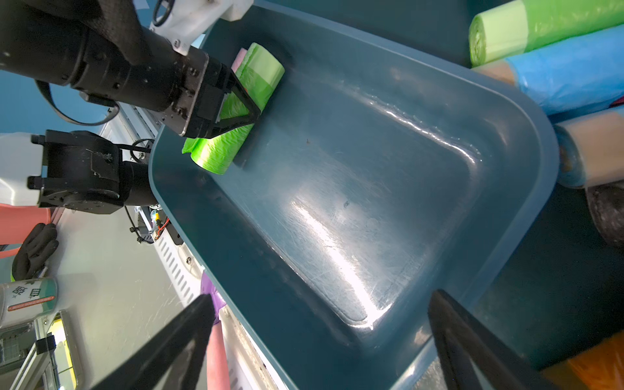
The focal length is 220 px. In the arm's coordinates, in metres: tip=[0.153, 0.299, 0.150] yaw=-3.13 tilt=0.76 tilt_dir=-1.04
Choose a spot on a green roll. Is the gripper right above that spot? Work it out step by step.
Green roll: at (261, 69)
Going straight down, the gripper lands at: (376, 266)
Offset right in the picture ≈ -0.110 m
Offset up in the picture ≈ 0.199 m
Picture right, in the arm's axes = (cos(yaw), sin(yaw)) = (cos(-3.13), sin(-3.13)) = (-1.000, -0.012)
Picture up, in the arm's axes = (-sin(yaw), cos(yaw)) = (0.012, -1.000)
Move = offset right · picture right + offset up · picture up = -0.110 · (-1.000, -0.012) + 0.199 · (0.012, -1.000) = (0.112, -0.198) m
Goal = tip + move = (0.153, 0.299) + (0.112, -0.198) = (0.265, 0.101) m
Distance to move = √(0.112² + (-0.198)²) = 0.227 m
Lined up (within 0.02 m)? 0.227 ≥ 0.02, so no
